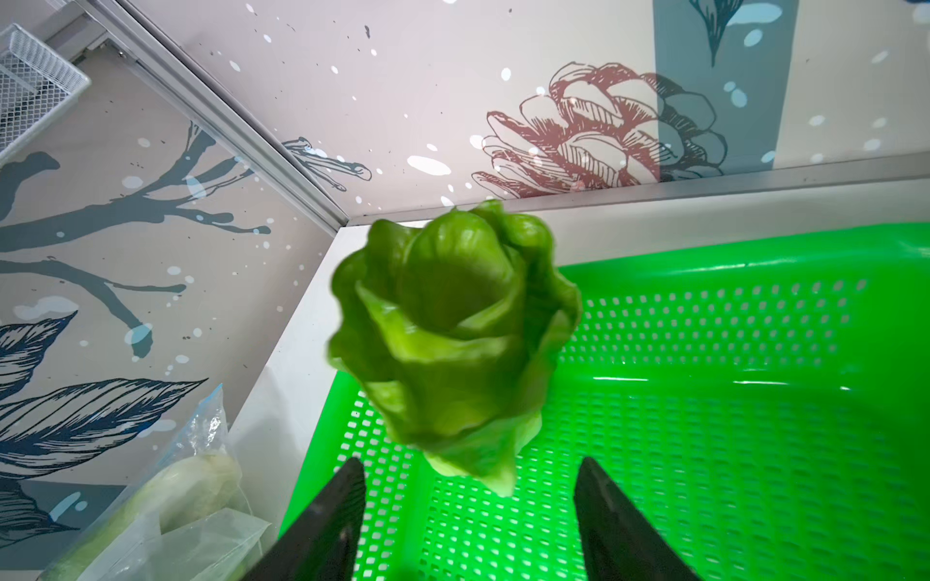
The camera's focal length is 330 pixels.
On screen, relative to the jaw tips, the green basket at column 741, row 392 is higher.
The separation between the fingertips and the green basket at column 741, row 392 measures 21 cm.
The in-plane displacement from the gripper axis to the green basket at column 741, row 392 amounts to 18 cm to the right and 6 cm down.
